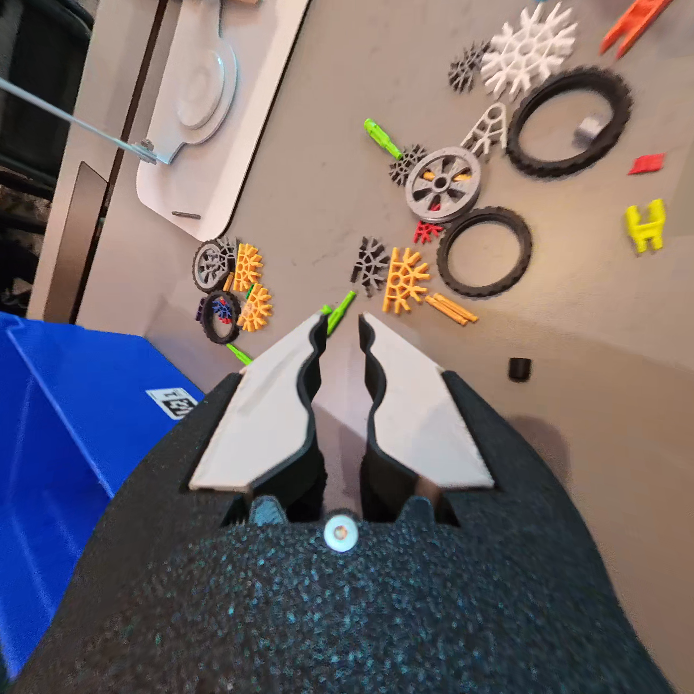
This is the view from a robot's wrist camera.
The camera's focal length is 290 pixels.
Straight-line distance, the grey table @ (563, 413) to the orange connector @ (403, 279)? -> About 10.2 centimetres
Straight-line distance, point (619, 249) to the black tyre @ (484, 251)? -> About 5.3 centimetres
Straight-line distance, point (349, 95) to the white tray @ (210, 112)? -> About 13.2 centimetres
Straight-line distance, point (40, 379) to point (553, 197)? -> About 30.4 centimetres
